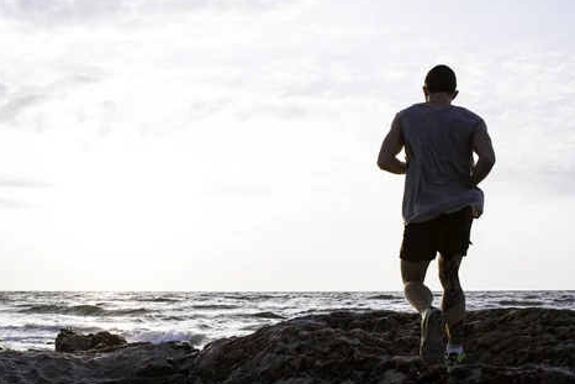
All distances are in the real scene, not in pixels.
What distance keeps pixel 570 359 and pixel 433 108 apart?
170cm

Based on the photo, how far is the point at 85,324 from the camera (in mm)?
18028

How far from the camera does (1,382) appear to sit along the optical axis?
4394 mm

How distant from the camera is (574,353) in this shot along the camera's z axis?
3942mm

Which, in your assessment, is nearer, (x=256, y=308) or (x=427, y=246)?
(x=427, y=246)

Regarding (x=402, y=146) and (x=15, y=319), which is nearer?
(x=402, y=146)

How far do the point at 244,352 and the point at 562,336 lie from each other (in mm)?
2142

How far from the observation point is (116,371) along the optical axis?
4911mm

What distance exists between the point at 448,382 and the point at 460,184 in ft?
3.66

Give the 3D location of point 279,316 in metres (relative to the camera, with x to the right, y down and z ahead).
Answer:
(-0.24, 3.67, 19.19)

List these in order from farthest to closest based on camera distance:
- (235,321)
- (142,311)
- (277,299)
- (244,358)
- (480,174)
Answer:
(277,299) > (142,311) > (235,321) > (244,358) > (480,174)

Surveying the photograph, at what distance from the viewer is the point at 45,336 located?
44.8 ft

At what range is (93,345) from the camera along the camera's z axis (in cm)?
730

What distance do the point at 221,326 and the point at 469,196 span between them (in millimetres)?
13297

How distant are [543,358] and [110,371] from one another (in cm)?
306

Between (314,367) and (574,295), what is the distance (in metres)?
37.3

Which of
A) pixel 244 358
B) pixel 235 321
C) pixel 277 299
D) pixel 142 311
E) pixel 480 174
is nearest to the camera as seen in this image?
pixel 480 174

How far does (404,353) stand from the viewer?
4.49m

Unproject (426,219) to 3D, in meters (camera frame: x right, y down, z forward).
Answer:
(0.79, 0.15, 3.75)

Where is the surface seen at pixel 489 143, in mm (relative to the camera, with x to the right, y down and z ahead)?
(1140, -272, 3742)

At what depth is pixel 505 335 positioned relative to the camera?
4.47 meters

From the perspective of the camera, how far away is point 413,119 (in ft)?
12.7

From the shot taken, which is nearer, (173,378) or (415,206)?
(415,206)
